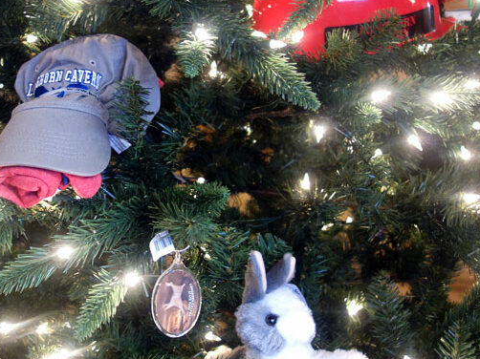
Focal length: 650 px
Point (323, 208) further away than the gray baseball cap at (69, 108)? Yes
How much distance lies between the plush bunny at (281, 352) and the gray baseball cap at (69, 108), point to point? 35.6 centimeters
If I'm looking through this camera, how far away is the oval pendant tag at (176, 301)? 63.5 centimeters
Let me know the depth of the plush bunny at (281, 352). 71.0 centimeters
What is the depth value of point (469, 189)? 76.8 centimeters
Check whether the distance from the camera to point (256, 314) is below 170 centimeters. Yes
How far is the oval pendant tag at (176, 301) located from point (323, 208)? 24.2 centimeters
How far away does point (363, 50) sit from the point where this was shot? 68.8 centimeters
